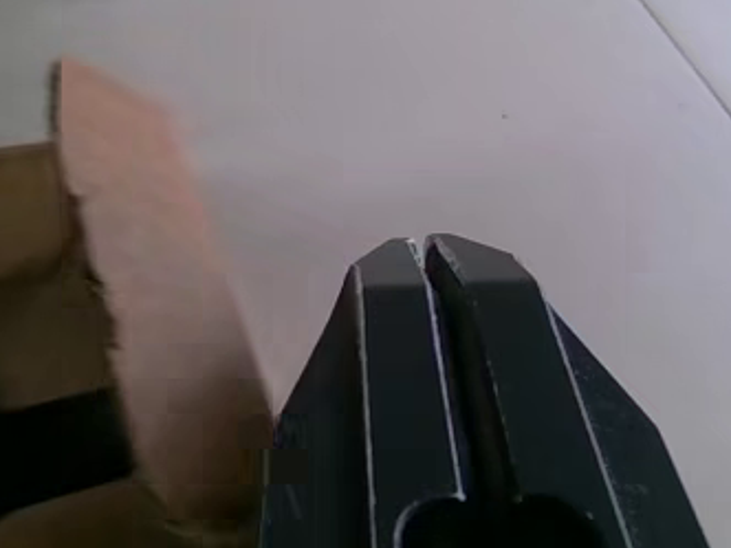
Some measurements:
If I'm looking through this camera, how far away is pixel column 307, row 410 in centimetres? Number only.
6.8
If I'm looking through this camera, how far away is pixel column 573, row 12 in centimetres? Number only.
26.1
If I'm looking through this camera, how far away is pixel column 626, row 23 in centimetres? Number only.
26.4
